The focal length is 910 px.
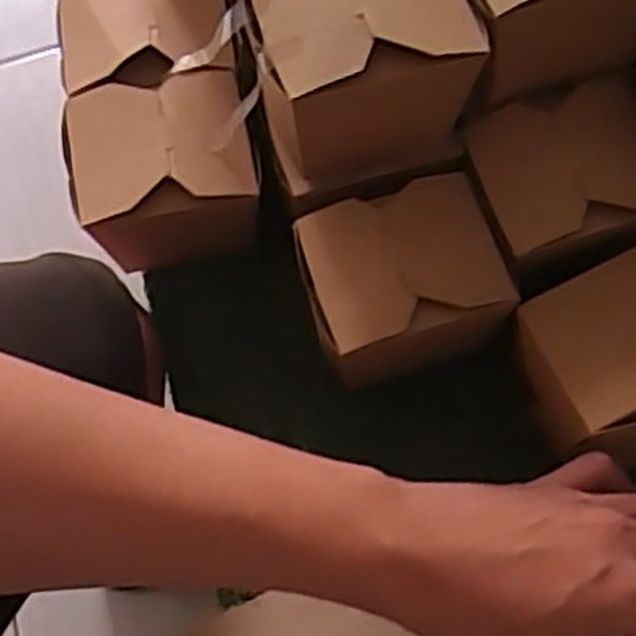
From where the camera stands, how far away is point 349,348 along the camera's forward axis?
1.512 feet

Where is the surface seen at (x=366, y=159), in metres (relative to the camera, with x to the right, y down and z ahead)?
(0.026, -0.084, 0.488)

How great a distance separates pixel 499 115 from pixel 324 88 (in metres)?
0.12

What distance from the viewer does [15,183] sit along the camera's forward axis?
3.793 feet

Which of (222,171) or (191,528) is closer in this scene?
(191,528)

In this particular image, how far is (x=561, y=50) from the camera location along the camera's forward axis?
1.541 ft

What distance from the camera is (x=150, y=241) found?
0.53 m

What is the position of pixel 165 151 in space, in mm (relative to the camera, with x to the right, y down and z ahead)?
(-82, -89, 495)

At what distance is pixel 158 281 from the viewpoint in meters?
0.58

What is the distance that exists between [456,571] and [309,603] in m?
0.14

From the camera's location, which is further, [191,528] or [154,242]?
[154,242]

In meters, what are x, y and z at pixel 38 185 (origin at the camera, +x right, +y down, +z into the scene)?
(-0.349, -0.165, 1.154)

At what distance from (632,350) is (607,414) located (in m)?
0.04

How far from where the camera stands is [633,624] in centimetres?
36.9

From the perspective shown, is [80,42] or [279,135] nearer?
[279,135]

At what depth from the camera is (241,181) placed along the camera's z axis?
1.632 feet

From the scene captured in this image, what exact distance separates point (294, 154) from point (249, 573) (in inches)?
8.46

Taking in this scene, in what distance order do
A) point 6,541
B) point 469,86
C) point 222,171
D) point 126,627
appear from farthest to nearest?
1. point 126,627
2. point 222,171
3. point 469,86
4. point 6,541

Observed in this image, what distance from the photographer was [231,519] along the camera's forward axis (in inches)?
13.77

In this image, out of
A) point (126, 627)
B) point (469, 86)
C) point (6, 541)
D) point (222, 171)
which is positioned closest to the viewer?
point (6, 541)

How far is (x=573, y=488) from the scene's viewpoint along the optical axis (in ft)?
1.39

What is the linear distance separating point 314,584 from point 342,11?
0.26m

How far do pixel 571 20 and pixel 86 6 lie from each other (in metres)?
0.28
